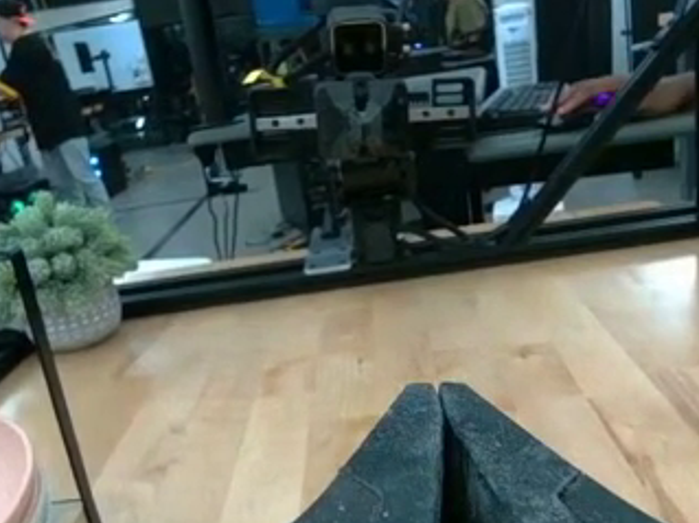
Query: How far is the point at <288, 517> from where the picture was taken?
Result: 38.6cm
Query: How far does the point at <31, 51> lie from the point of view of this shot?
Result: 386.9cm
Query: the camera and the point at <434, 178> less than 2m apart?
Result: yes
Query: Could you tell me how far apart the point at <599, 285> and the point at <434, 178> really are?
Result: 42.1cm
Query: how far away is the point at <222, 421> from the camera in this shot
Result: 50.7cm
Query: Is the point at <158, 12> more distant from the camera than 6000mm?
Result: no
